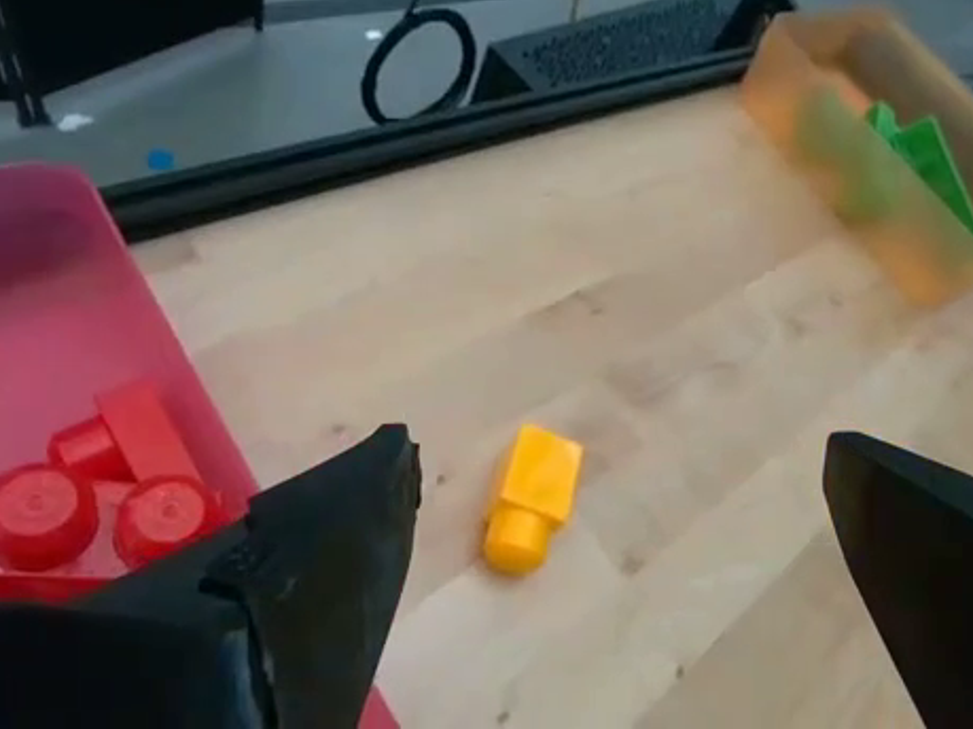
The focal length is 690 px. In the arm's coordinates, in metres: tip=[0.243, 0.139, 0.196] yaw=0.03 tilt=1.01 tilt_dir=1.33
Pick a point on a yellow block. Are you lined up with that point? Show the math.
Yellow block: at (528, 499)
Going straight down, the gripper lands at: (384, 684)
Gap right in the image ≈ 0.045 m
Gap up in the image ≈ 0.070 m
Image right, in the arm's axes = (cos(yaw), sin(yaw)) = (cos(0.03), sin(0.03)) = (1.000, 0.030)
Image up, in the arm's axes = (-sin(yaw), cos(yaw)) = (-0.030, 1.000)
Move = gap right · image right + gap up · image up = 0.045 · (1.000, 0.030) + 0.070 · (-0.030, 1.000) = (0.043, 0.071) m
Target = tip + move = (0.243, 0.139) + (0.043, 0.071) = (0.286, 0.210) m
Distance to move = √(0.043² + 0.071²) = 0.083 m
Lined up (within 0.02 m)? 0.083 ≥ 0.02, so no
